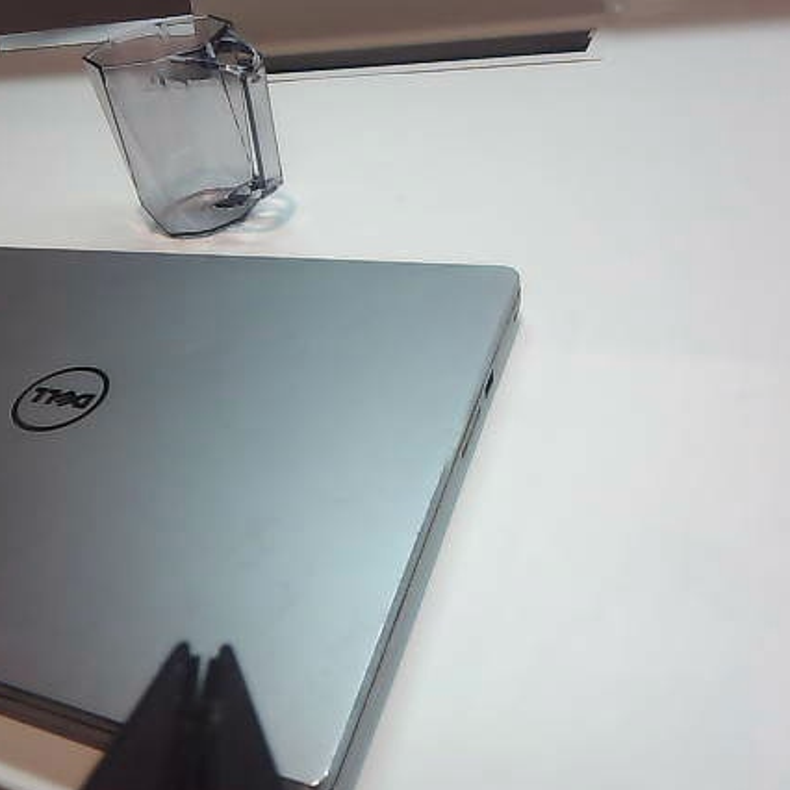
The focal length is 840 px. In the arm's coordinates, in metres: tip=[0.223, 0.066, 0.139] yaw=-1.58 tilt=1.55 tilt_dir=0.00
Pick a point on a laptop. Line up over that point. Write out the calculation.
Laptop: pixel (62, 466)
Going straight down, the gripper lands: below the image
Offset right in the image ≈ -0.095 m
Offset up in the image ≈ 0.168 m
Image right, in the arm's axes = (cos(yaw), sin(yaw)) = (cos(-1.58), sin(-1.58)) = (-0.009, -1.000)
Image up, in the arm's axes = (-sin(yaw), cos(yaw)) = (1.000, -0.009)
Move = offset right * image right + offset up * image up = -0.095 * (-0.009, -1.000) + 0.168 * (1.000, -0.009) = (0.169, 0.093) m
Target = tip + move = (0.223, 0.066) + (0.169, 0.093) = (0.392, 0.159) m
Distance to move = sqrt(0.169^2 + 0.093^2) = 0.193 m
Lined up already (within 0.02 m)? 0.193 >= 0.02, so no
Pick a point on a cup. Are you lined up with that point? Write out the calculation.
Cup: pixel (182, 84)
Going straight down, the gripper lands: below the image
Offset right in the image ≈ -0.057 m
Offset up in the image ≈ 0.374 m
Image right, in the arm's axes = (cos(yaw), sin(yaw)) = (cos(-1.58), sin(-1.58)) = (-0.009, -1.000)
Image up, in the arm's axes = (-sin(yaw), cos(yaw)) = (1.000, -0.009)
Move = offset right * image right + offset up * image up = -0.057 * (-0.009, -1.000) + 0.374 * (1.000, -0.009) = (0.375, 0.054) m
Target = tip + move = (0.223, 0.066) + (0.375, 0.054) = (0.598, 0.120) m
Distance to move = sqrt(0.375^2 + 0.054^2) = 0.379 m
Lined up (within 0.02 m)? 0.379 >= 0.02, so no
